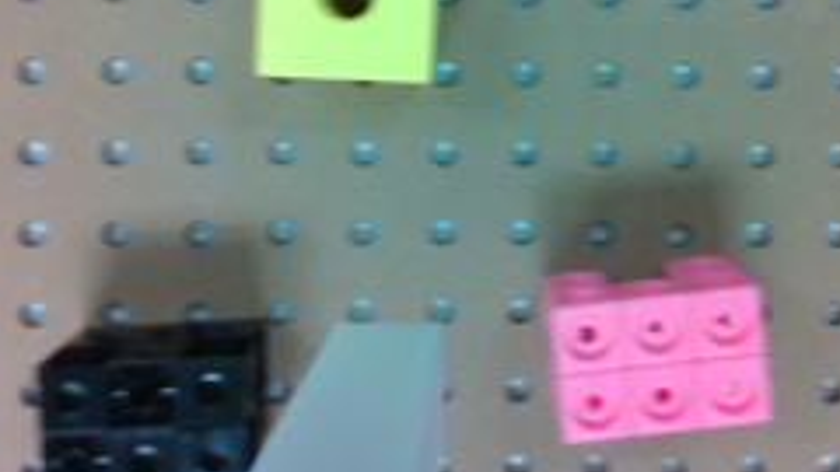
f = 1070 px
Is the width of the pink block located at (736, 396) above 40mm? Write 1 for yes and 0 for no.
0
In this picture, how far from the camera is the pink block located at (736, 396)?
308mm
